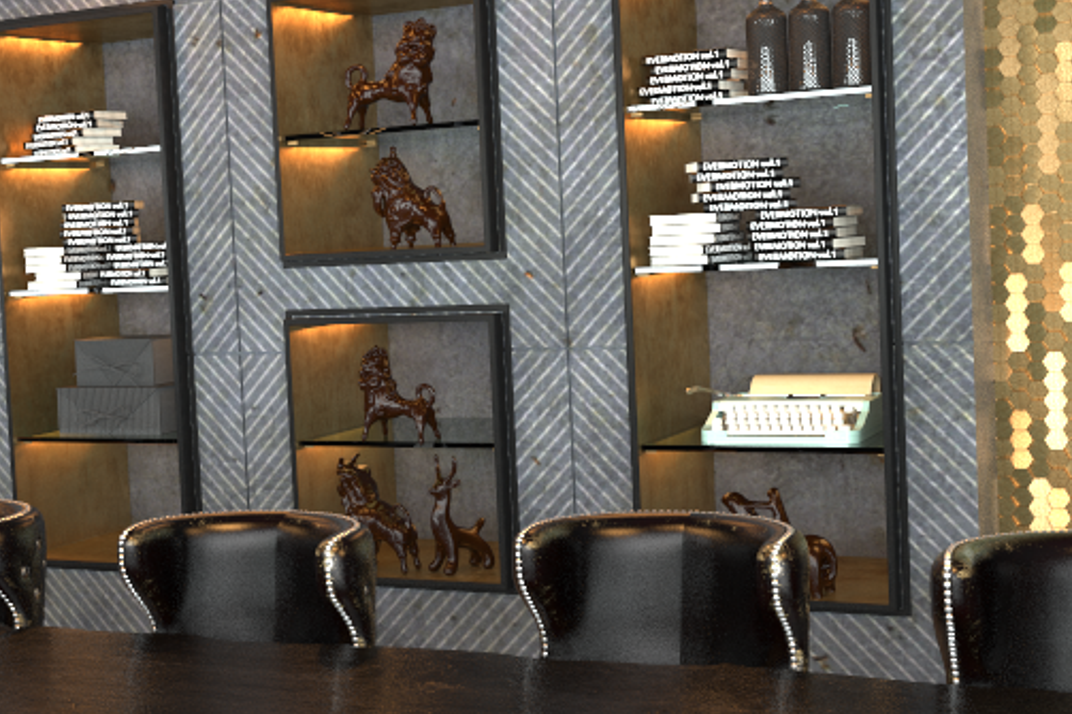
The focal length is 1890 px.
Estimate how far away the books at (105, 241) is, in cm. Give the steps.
Endpoints: (62, 241), (140, 241)
True size ≈ 25.9 cm
Size in the image = 140 - 62 = 78 px
Distance = focal length × true size / size in the image = 1890 × 25.9 / 78 = 627.6 cm
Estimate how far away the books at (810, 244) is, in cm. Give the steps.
Endpoints: (755, 247), (865, 244)
True size ≈ 29.8 cm
Size in the image = √((865 - 755)² + (247 - 244)²) = 110 px
Distance = focal length × true size / size in the image = 1890 × 29.8 / 110 = 512.0 cm
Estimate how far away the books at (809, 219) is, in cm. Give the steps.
Endpoints: (760, 213), (861, 223)
True size ≈ 27.8 cm
Size in the image = √((861 - 760)² + (223 - 213)²) = 101 px
Distance = focal length × true size / size in the image = 1890 × 27.8 / 101 = 520.2 cm
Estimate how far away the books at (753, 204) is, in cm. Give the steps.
Endpoints: (704, 204), (792, 201)
True size ≈ 24.6 cm
Size in the image = √((792 - 704)² + (204 - 201)²) = 88 px
Distance = focal length × true size / size in the image = 1890 × 24.6 / 88 = 528.3 cm
